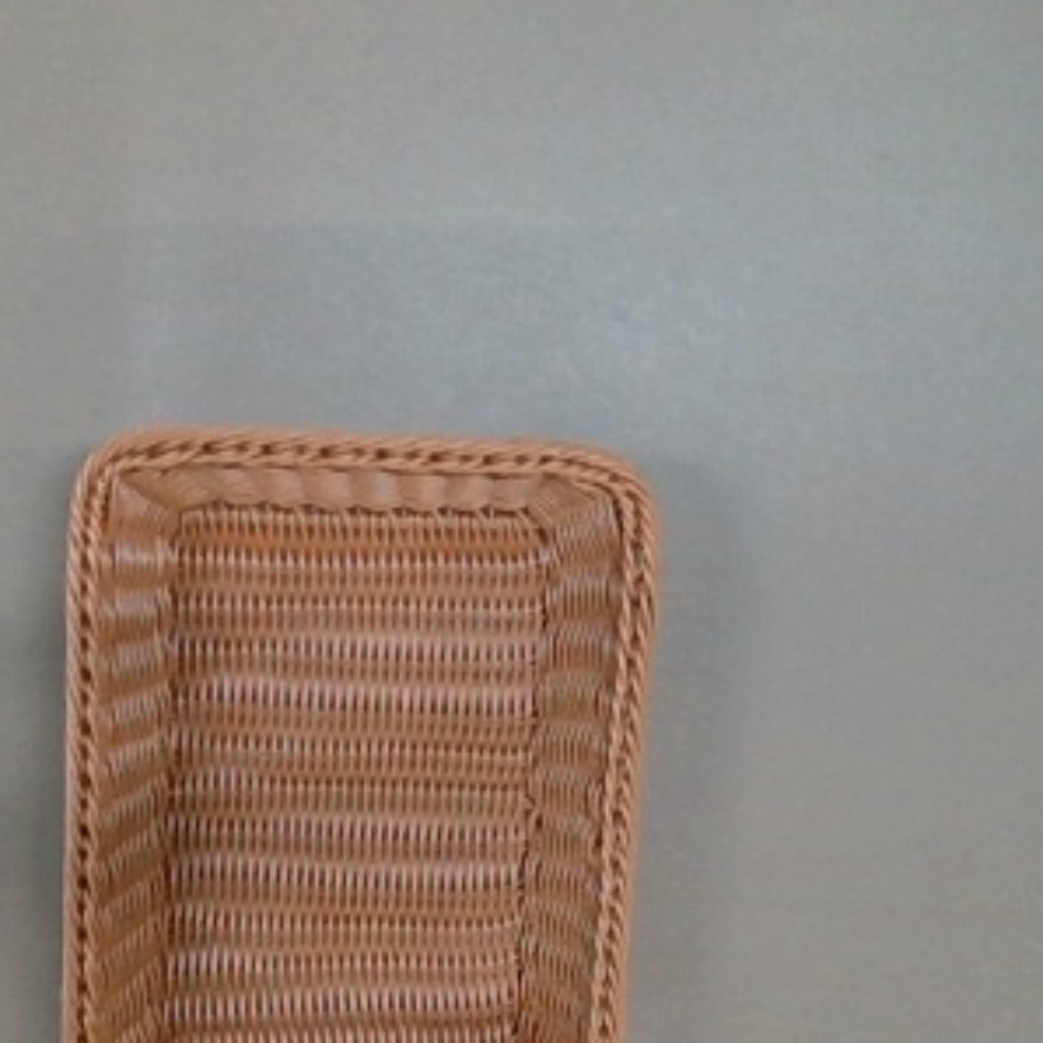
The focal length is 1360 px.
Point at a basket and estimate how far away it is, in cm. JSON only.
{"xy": [358, 656], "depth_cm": 62.6}
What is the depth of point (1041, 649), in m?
0.639
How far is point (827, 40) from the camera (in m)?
0.595
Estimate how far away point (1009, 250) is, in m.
0.611
